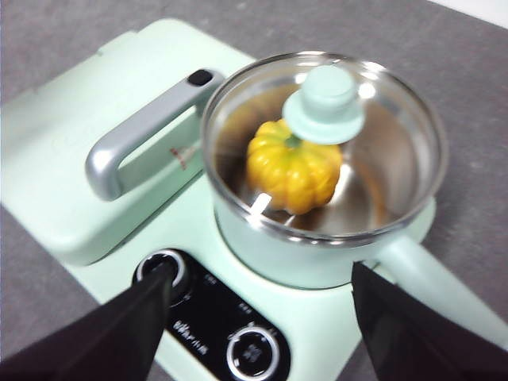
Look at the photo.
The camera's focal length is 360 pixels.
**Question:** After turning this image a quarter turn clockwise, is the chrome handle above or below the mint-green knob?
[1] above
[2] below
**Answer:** 1

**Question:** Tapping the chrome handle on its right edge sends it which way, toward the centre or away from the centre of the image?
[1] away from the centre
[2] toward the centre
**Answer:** 1

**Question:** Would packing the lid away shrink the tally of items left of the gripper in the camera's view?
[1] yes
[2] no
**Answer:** 2

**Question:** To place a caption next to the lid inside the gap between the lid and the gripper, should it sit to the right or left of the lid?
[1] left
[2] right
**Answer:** 1

